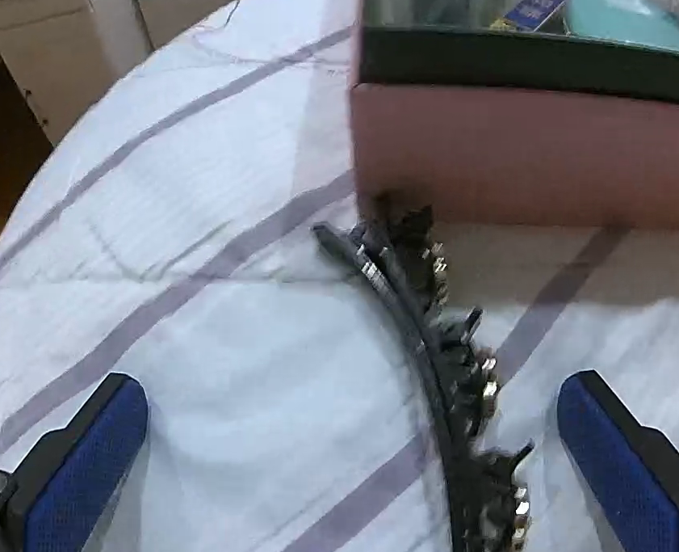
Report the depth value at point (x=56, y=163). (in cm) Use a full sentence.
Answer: Point (x=56, y=163) appears at a camera distance of 16.1 centimeters.
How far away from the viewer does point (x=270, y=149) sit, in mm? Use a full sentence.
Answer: Point (x=270, y=149) lies at roughly 152 millimeters from the camera.
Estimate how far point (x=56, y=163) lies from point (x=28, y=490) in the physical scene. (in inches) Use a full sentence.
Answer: Measured in 3D, the distance from point (x=28, y=490) to point (x=56, y=163) is 5.3 inches.
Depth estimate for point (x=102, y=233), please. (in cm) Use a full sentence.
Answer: The camera sees point (x=102, y=233) at a depth of 13.9 centimeters.
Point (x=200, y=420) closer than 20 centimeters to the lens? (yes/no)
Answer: yes
